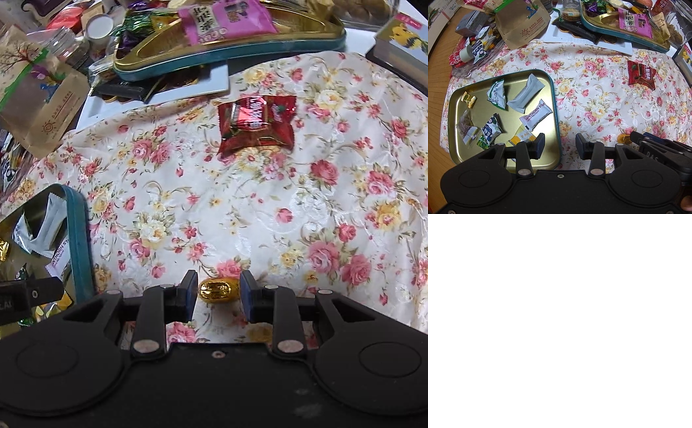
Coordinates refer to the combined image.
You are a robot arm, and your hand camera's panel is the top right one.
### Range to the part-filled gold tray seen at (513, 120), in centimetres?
Close to 26.5 centimetres.

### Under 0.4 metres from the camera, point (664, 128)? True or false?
true

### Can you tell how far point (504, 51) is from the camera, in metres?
It's about 0.294 metres away.

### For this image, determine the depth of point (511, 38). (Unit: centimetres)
Point (511, 38) sits about 26.4 centimetres away.

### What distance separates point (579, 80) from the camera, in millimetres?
Approximately 275 millimetres.

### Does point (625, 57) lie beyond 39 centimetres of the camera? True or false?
false

